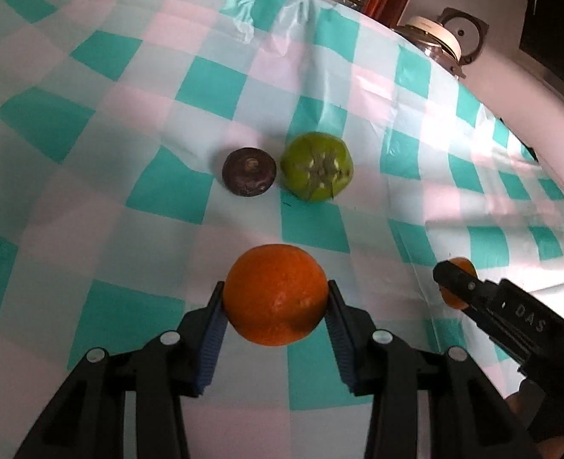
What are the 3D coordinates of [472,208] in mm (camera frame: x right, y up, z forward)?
(243, 26, 268)

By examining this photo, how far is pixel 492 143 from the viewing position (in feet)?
1.012

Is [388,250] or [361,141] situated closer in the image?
[388,250]

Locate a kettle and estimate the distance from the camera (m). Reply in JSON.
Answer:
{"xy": [433, 36], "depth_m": 0.598}

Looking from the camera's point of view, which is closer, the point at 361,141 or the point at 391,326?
the point at 391,326

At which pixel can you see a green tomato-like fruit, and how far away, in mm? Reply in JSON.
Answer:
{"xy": [316, 166], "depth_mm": 196}

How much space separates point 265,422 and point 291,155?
0.592 feet

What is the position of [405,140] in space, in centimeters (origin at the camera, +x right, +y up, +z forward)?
(14.9, 10.6, 27.7)

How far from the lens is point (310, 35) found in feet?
0.691

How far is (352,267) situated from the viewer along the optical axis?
18.6cm

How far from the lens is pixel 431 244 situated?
248mm

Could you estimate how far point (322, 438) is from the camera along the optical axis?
98mm

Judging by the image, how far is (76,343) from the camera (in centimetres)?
8.8

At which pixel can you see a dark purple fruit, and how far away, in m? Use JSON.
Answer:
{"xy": [248, 177], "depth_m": 0.190}

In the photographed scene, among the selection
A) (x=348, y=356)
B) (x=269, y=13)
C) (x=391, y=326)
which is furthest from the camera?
(x=269, y=13)

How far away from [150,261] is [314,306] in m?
0.096

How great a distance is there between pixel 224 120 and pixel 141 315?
17.7 centimetres

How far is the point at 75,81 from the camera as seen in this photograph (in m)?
0.124

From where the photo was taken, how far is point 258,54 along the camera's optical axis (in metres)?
0.221

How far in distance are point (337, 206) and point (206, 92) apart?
159 mm
